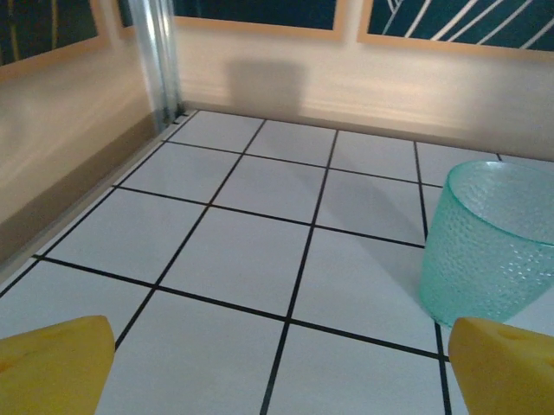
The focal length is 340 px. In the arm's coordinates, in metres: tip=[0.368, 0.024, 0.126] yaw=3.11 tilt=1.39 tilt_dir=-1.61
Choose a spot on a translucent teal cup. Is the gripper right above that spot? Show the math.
Translucent teal cup: at (489, 242)
Where the gripper would land: below the image
Gap right in the image: about 0.108 m
Gap up in the image: about 0.072 m
Image right, in the arm's axes = (cos(yaw), sin(yaw)) = (cos(3.11), sin(3.11)) = (-1.000, 0.032)
Image up, in the arm's axes = (-sin(yaw), cos(yaw)) = (-0.032, -1.000)
Move = gap right * image right + gap up * image up = 0.108 * (-1.000, 0.032) + 0.072 * (-0.032, -1.000) = (-0.110, -0.069) m
New position = tip + move = (0.368, 0.024) + (-0.110, -0.069) = (0.258, -0.045) m
Length of the move = sqrt((-0.110)^2 + (-0.069)^2) = 0.130 m
Lined up (within 0.02 m)? 0.130 >= 0.02, so no
